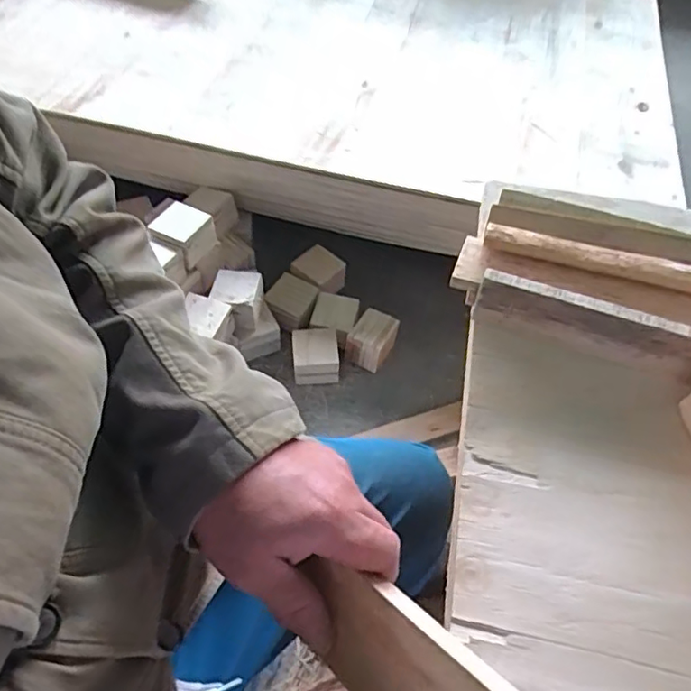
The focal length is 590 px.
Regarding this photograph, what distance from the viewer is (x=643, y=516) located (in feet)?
1.569

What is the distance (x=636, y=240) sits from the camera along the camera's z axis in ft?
2.003

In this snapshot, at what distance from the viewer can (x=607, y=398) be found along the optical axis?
0.549 m

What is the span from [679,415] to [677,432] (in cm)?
1.8

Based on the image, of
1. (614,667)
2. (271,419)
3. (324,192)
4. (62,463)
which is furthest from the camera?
(324,192)

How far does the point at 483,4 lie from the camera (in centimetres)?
205.0

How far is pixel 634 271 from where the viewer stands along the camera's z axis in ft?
1.905

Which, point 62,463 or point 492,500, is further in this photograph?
point 492,500

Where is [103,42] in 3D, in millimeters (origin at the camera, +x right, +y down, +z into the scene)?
(-601, -751, 1471)

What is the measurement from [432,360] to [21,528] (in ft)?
3.878

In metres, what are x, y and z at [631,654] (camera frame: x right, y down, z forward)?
(0.199, 0.215, 0.412)

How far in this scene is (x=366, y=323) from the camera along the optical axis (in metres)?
1.283

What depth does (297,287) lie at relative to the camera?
4.518ft

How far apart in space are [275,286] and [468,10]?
1.322 meters

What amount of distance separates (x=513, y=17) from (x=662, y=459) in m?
1.931

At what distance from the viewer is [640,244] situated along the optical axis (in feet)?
1.991

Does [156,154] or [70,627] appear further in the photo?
[156,154]

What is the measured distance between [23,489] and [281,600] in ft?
0.575

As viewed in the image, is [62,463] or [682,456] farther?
[682,456]

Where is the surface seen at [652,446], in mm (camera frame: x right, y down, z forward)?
(270, 88, 522)

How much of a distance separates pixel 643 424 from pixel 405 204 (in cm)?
91.3

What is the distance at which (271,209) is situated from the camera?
4.727ft

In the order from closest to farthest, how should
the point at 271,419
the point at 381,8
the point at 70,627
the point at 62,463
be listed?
the point at 62,463
the point at 70,627
the point at 271,419
the point at 381,8
